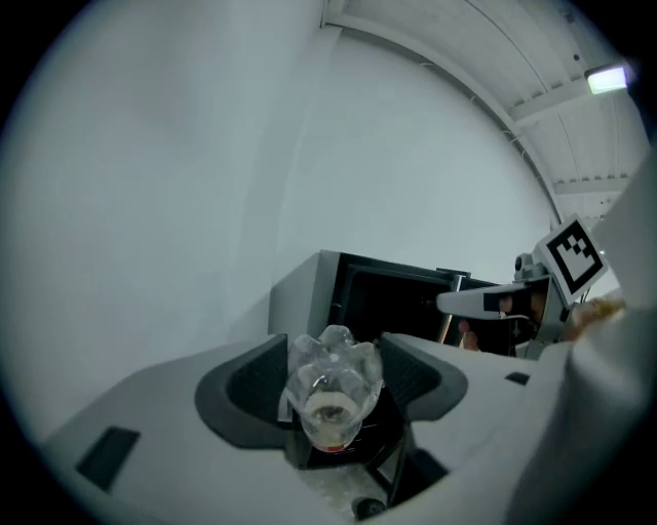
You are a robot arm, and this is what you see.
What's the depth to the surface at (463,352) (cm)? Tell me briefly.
4.7 centimetres, roughly.

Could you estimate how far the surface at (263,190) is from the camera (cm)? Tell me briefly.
It's about 52.7 centimetres away.

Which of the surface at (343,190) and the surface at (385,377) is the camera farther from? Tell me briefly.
The surface at (343,190) is further away.

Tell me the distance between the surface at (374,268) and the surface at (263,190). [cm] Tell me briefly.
About 49.2 centimetres, straight-line.

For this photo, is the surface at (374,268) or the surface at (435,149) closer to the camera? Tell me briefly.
That would be the surface at (374,268).

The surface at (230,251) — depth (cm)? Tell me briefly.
Estimated at 49.3 centimetres.

